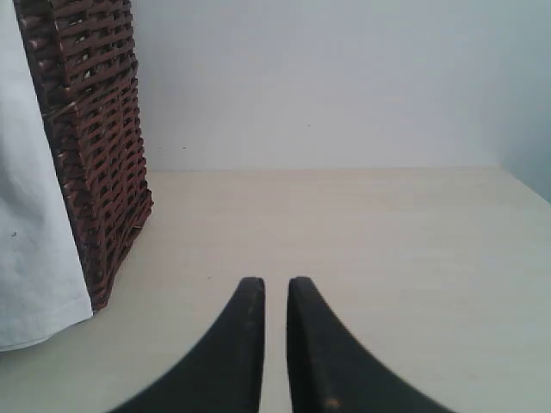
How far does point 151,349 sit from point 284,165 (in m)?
0.43

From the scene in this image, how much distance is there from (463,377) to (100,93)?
0.39 metres

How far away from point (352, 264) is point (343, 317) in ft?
0.29

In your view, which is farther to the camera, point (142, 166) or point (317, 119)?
point (317, 119)

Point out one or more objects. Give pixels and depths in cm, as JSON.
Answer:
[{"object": "T-shirt", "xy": [26, 242], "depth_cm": 30.7}, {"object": "pale wall", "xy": [344, 77], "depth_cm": 66.7}, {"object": "table", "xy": [362, 233], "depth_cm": 54.8}]

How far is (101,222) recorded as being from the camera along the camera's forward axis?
1.265 ft

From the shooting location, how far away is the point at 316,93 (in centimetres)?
67.9

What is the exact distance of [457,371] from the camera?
0.36 meters

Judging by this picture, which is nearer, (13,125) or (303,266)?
(13,125)

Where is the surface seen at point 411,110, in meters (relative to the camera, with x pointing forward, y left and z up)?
(0.695, -0.223, 0.128)

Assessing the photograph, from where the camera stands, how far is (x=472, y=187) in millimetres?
680

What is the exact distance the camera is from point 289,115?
698mm

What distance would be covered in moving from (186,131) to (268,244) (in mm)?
286

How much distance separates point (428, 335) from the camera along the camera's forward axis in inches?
15.44

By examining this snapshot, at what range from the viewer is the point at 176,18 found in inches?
24.40

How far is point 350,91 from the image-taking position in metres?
0.68

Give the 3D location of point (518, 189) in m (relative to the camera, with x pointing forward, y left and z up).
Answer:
(0.673, -0.384, -0.001)

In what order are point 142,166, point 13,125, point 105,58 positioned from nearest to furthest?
point 13,125
point 105,58
point 142,166
